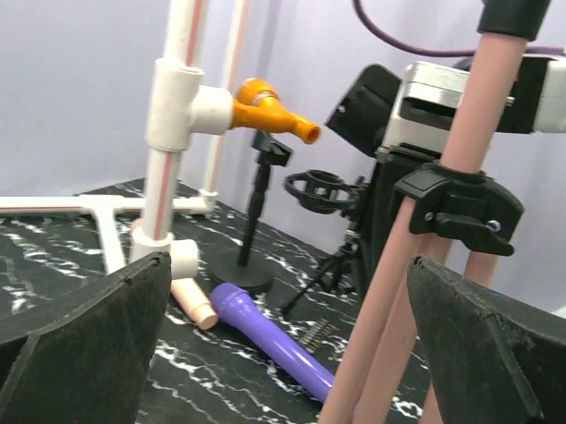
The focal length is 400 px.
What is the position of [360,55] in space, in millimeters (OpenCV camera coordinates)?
(135, -272, 692)

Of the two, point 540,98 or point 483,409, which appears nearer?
point 483,409

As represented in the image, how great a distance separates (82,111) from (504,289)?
80.3 cm

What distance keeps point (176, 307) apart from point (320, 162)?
39.2 cm

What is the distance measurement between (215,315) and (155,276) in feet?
1.302

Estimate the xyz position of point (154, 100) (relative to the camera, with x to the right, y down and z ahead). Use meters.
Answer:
(-0.095, -0.083, 0.301)

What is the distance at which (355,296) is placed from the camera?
668 mm

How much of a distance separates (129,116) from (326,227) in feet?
1.480

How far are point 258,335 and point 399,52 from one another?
0.503 m

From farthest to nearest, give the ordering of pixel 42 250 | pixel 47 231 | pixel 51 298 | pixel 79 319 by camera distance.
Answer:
pixel 47 231, pixel 42 250, pixel 51 298, pixel 79 319

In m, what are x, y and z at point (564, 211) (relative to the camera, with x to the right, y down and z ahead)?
(0.437, -0.001, 0.601)

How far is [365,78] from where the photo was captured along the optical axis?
0.331 m

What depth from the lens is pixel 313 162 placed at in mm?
787

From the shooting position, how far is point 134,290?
0.118m

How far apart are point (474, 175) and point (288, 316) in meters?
0.443

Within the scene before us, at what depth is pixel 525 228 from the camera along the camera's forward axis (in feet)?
2.082

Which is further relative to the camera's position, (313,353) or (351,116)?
(313,353)

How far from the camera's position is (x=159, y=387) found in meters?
0.424

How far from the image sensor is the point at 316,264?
2.411 feet

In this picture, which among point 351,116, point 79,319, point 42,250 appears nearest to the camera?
point 79,319

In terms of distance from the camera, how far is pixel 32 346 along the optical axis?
2.85 inches

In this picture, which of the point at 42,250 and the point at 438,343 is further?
the point at 42,250

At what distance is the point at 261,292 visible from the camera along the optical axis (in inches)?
24.29
